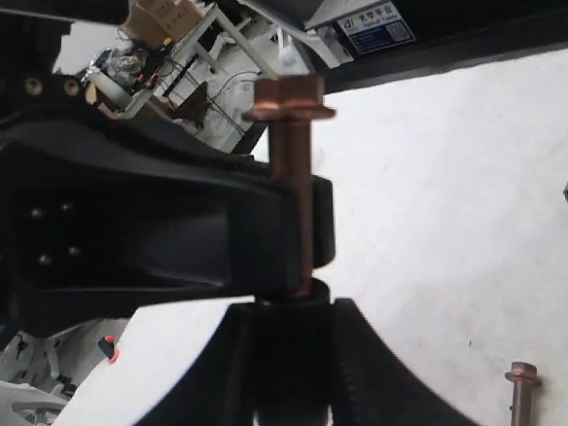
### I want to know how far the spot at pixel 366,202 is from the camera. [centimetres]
Roughly 45.3 cm.

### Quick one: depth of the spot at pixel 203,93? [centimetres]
Its depth is about 236.9 cm.

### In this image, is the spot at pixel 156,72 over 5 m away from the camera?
no

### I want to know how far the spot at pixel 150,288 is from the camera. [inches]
Looks like 4.6 in.

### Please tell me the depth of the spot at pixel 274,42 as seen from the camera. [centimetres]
Around 289.2 cm.

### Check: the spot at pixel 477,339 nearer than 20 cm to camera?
no

